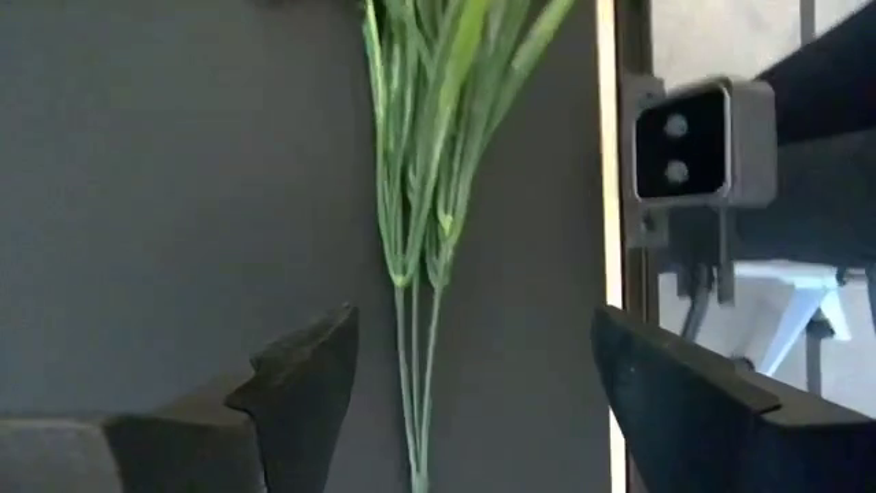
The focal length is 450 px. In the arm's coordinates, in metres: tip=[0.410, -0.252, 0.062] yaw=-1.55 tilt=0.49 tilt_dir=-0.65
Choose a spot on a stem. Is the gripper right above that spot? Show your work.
Stem: at (400, 289)
Going straight down, the gripper lands at: (416, 305)
Offset right in the image ≈ -0.007 m
Offset up in the image ≈ 0.006 m
Image right, in the arm's axes = (cos(yaw), sin(yaw)) = (cos(-1.55), sin(-1.55)) = (0.021, -1.000)
Image up, in the arm's axes = (-sin(yaw), cos(yaw)) = (1.000, 0.021)
Move = offset right * image right + offset up * image up = -0.007 * (0.021, -1.000) + 0.006 * (1.000, 0.021) = (0.006, 0.007) m
Goal = tip + move = (0.410, -0.252) + (0.006, 0.007) = (0.416, -0.245) m
Distance to move = sqrt(0.006^2 + 0.007^2) = 0.009 m
Lined up (within 0.02 m)? 0.009 < 0.02, so yes
